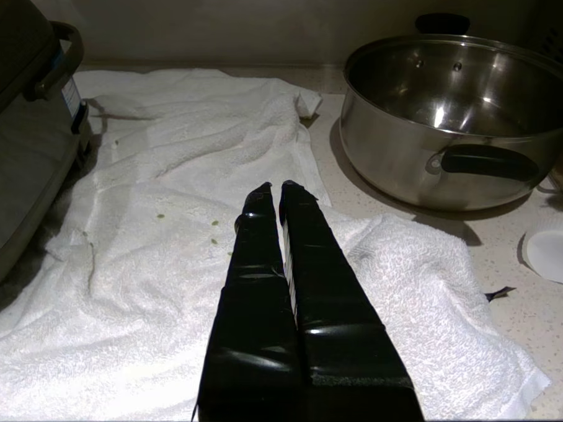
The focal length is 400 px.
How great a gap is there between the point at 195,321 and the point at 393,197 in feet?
0.89

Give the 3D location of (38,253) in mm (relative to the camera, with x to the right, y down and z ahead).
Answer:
(-243, 43, 378)

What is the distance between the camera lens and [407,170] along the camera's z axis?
1.392 feet

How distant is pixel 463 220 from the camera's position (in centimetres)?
45.2

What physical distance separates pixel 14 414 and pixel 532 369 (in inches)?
14.72

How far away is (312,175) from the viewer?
0.49 meters

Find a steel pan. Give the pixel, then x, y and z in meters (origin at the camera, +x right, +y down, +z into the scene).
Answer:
(462,117), at (0.240, -0.124, 0.547)

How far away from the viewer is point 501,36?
62.8 centimetres

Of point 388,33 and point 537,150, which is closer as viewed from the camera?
point 537,150

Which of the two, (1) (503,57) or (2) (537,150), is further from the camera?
(1) (503,57)

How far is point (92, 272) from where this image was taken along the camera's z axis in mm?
369

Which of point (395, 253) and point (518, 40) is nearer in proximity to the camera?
point (395, 253)

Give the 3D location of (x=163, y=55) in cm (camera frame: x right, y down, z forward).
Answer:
(-20.4, -26.8, 67.0)

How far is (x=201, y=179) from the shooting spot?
474 mm

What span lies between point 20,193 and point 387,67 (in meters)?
0.46

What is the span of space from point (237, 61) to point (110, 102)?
0.22m

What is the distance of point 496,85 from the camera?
0.53 metres

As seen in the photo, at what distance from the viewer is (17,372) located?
0.963ft
